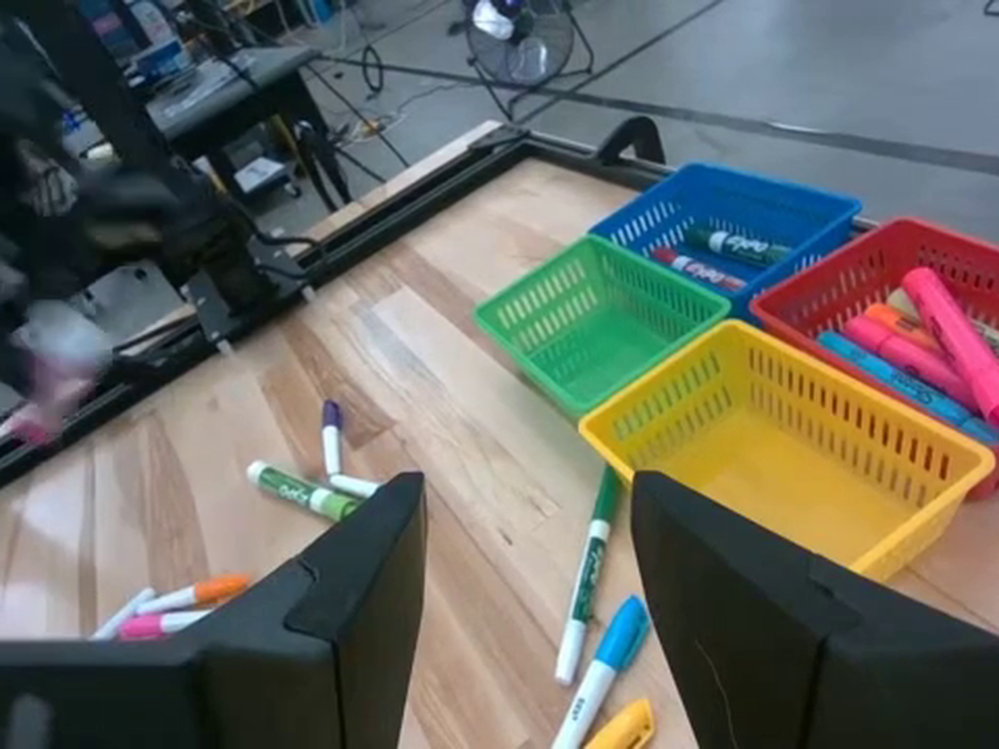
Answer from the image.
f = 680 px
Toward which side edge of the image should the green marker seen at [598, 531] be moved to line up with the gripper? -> Left.
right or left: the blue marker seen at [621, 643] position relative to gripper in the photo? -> Right.
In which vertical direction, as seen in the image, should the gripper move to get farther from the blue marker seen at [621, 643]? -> Up.
